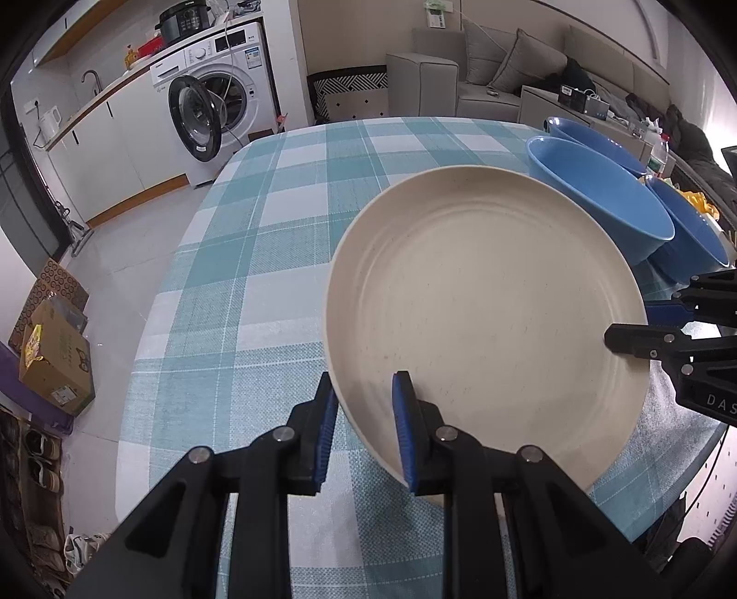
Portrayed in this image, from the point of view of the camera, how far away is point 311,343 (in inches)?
7.53

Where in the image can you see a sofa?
[498, 74]

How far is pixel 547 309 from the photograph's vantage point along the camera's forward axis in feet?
0.480

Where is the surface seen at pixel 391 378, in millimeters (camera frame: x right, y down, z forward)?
(12, 35, 134)

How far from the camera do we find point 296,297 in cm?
21.7

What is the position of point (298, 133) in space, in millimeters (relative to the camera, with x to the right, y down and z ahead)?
(-131, -331, 458)

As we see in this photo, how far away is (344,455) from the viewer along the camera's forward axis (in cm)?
14.5

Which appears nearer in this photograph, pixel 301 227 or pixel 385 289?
pixel 385 289

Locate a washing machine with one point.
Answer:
(217, 111)

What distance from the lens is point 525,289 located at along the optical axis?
5.95 inches

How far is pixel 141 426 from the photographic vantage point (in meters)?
0.152

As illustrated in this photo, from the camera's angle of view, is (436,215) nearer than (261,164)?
Yes

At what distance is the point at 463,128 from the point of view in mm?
436

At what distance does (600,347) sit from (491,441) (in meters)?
0.096

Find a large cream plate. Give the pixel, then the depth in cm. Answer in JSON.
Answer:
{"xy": [484, 300], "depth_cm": 15.1}

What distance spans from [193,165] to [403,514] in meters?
1.724

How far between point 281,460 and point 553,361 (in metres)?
0.149

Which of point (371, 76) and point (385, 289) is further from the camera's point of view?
point (371, 76)

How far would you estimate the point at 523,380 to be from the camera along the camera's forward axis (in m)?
0.133

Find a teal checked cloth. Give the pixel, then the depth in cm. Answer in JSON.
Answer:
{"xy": [258, 258], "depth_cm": 24.8}

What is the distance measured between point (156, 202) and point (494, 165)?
74.11 inches
